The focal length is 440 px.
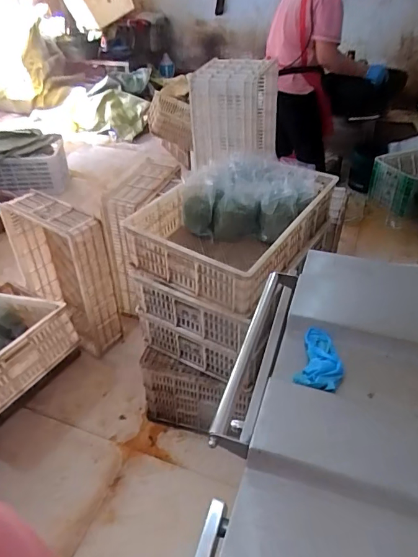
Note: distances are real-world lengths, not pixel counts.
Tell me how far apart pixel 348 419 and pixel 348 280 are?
1.430 ft

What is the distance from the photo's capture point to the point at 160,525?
146.7cm

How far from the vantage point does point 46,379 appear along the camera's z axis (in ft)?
5.961

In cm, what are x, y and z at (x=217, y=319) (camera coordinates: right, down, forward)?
(2.8, 12.5, 134.8)

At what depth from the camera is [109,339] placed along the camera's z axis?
2095mm

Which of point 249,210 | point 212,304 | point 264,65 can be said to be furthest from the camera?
point 264,65

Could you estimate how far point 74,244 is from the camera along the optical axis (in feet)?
5.733

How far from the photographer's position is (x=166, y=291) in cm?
142.3

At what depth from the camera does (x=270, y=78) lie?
6.486 feet

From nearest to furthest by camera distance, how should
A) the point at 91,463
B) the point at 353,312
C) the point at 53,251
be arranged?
the point at 353,312
the point at 91,463
the point at 53,251

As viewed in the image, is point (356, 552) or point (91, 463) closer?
point (356, 552)

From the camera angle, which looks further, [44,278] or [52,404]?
[44,278]

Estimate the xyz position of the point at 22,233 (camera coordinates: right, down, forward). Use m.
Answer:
(-0.903, -0.217, 2.111)

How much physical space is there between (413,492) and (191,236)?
118.0 cm

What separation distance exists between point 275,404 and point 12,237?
5.925ft

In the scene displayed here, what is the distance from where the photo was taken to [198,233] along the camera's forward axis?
1600 millimetres

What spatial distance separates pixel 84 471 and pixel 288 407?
4.081ft

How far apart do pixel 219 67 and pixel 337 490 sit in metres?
1.828

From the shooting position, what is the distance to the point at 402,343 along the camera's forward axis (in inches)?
31.91

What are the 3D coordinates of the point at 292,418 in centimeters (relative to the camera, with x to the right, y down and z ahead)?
(12.6, 21.0, 65.8)

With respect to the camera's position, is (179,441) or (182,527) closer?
(182,527)

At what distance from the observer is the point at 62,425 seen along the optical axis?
1.779m

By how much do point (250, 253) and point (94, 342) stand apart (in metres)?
0.942
